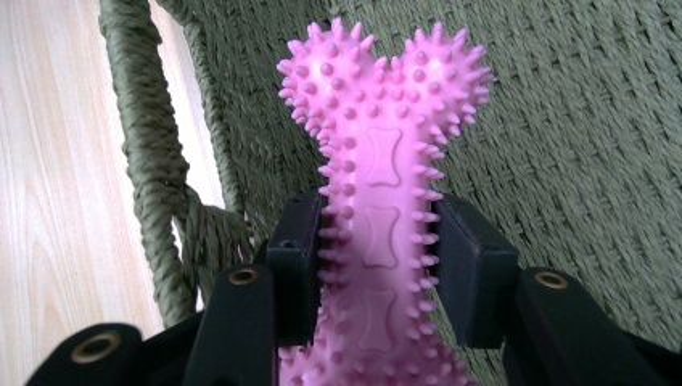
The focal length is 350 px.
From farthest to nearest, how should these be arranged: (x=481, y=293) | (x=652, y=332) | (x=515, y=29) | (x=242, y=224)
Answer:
1. (x=515, y=29)
2. (x=652, y=332)
3. (x=242, y=224)
4. (x=481, y=293)

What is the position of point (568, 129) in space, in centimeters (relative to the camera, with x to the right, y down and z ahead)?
(11.6, -3.2, 17.6)

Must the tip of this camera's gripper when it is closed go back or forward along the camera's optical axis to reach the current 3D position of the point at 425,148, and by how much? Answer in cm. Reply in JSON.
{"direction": "back", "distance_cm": 3.5}

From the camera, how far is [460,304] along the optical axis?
2.96 inches

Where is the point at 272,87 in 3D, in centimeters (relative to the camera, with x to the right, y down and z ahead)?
(-4.0, -6.2, 20.6)

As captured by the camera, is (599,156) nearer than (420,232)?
No

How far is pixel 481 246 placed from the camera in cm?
6.9

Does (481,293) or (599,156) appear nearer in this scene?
(481,293)

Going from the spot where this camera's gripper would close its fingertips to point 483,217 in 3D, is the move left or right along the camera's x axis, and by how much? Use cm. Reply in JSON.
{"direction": "right", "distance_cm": 2.4}

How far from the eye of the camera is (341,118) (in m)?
0.08

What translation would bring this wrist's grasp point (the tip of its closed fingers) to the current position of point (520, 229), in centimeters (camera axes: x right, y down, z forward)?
(8.1, 1.2, 6.2)

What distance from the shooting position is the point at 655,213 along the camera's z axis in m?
0.16

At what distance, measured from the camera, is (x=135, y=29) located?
94 mm

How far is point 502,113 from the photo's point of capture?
18.2cm

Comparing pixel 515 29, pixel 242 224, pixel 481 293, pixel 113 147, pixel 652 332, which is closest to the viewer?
pixel 481 293

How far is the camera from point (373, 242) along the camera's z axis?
0.07 m

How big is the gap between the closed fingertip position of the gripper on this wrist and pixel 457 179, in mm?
88

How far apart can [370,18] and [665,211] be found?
17.9cm

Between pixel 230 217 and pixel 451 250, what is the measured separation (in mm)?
57

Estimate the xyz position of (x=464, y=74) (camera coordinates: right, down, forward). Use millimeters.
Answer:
(28, -26, 78)

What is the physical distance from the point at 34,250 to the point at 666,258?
1.189 ft

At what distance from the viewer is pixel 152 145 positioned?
8.6cm

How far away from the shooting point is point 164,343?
0.197 feet

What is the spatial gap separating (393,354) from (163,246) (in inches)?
2.23

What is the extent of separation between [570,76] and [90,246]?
0.30m

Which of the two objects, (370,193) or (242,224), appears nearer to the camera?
(370,193)

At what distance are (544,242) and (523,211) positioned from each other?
1.8cm
